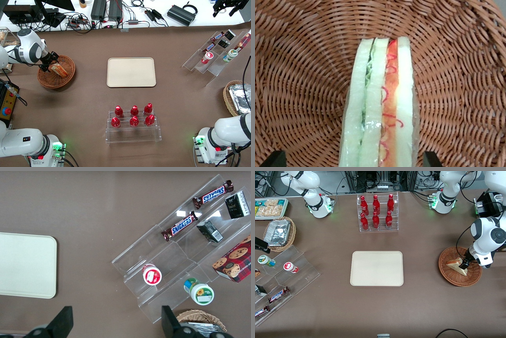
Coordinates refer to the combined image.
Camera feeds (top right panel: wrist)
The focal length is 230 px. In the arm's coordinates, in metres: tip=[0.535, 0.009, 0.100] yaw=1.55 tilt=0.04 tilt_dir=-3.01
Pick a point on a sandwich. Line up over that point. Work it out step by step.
Sandwich: at (378, 137)
Where the gripper would land: (356, 154)
Error right in the image ~ 0.016 m
Error up in the image ~ 0.014 m
Image right, in the arm's axes = (cos(yaw), sin(yaw)) = (cos(1.55), sin(1.55)) = (0.021, 1.000)
Image up, in the arm's axes = (-sin(yaw), cos(yaw)) = (-1.000, 0.021)
Move = error right * image right + error up * image up = 0.016 * (0.021, 1.000) + 0.014 * (-1.000, 0.021) = (-0.014, 0.016) m
New position = tip + move = (0.535, 0.009) + (-0.014, 0.016) = (0.521, 0.025) m
Distance to move = sqrt((-0.014)**2 + 0.016**2) = 0.021 m
Lined up to begin with (within 0.02 m)? 0.021 >= 0.02, so no
